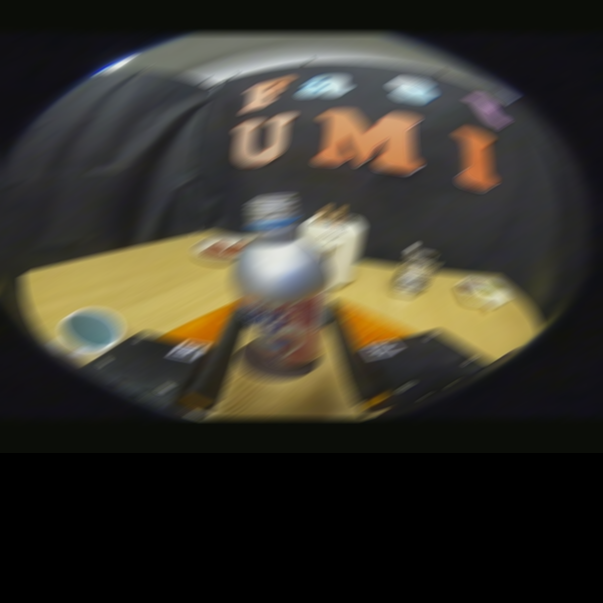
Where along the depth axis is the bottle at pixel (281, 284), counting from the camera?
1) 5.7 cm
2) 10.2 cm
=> 2)
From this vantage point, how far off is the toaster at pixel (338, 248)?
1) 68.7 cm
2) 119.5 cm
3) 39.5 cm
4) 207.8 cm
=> 3)
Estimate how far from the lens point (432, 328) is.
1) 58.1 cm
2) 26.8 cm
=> 2)
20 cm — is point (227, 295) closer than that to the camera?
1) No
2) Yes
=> 1)
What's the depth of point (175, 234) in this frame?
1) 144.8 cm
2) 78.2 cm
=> 2)
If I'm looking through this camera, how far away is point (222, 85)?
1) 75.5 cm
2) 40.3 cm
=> 1)
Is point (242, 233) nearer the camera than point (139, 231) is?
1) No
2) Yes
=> 1)
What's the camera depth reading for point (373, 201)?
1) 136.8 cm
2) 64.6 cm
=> 2)
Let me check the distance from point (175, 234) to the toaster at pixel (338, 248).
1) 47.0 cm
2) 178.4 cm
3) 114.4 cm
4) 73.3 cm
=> 4)
